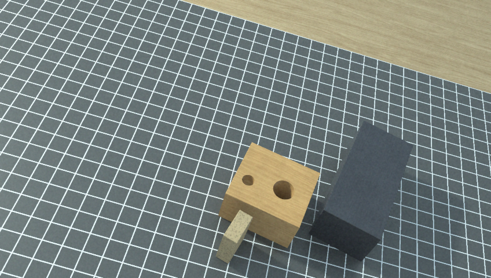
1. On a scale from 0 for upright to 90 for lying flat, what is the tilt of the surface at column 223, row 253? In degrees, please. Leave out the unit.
0
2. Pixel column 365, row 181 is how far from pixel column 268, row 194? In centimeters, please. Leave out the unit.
17.4
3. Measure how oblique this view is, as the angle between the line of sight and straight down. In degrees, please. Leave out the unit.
39
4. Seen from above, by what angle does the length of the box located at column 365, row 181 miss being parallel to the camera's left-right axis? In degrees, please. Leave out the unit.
64
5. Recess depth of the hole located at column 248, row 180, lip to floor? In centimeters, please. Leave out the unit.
1.4
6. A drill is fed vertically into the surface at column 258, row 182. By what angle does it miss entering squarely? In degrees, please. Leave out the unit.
0
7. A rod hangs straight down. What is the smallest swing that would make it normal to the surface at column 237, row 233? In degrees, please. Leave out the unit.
0
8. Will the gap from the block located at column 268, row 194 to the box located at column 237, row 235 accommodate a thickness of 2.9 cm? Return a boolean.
False
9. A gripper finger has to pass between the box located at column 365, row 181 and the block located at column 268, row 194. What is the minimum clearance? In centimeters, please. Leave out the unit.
2.5
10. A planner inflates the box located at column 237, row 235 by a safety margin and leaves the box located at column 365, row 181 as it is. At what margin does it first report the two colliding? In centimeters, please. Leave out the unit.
11.7
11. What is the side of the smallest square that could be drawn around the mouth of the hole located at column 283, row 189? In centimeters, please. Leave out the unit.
3.7
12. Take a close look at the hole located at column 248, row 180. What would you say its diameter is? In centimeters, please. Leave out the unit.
2.1
